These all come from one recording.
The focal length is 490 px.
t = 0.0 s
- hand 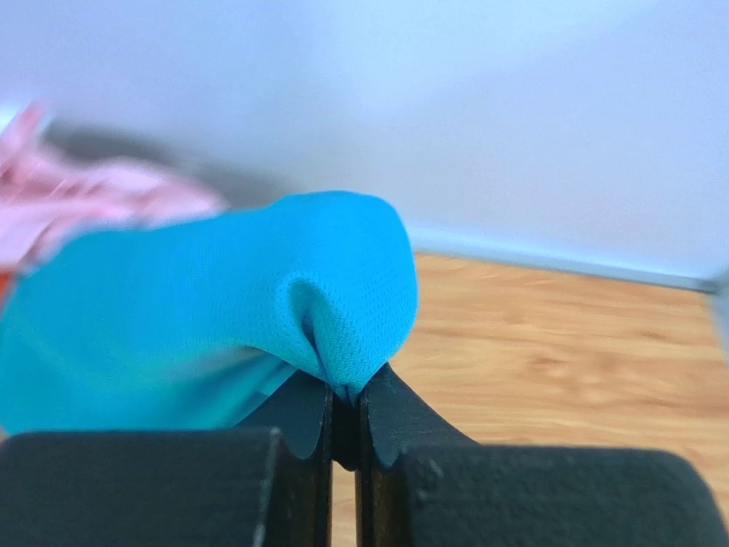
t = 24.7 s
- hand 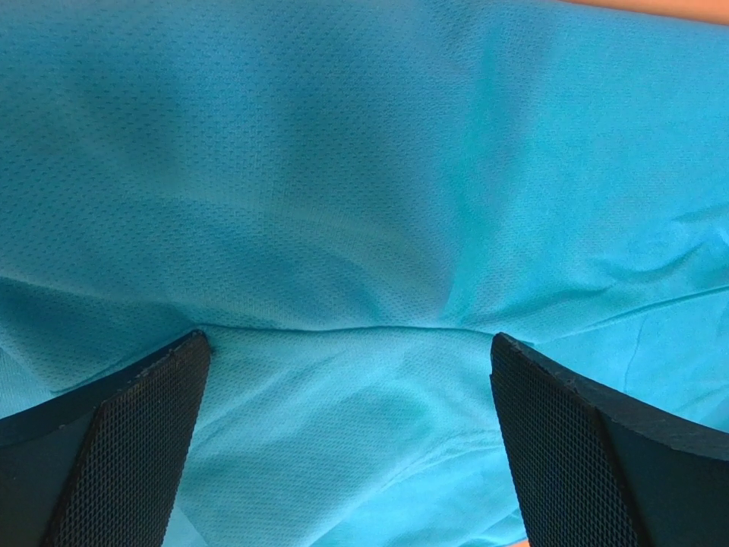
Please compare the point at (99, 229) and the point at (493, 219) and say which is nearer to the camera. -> The point at (99, 229)
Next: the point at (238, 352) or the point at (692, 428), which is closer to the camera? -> The point at (692, 428)
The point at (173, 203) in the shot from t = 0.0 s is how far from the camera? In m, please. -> 0.488 m
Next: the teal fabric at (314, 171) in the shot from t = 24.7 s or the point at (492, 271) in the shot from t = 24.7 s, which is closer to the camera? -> The teal fabric at (314, 171) in the shot from t = 24.7 s
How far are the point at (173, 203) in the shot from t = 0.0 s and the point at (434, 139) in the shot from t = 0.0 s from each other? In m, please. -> 0.278 m
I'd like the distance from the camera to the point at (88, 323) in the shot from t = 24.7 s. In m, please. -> 0.130 m
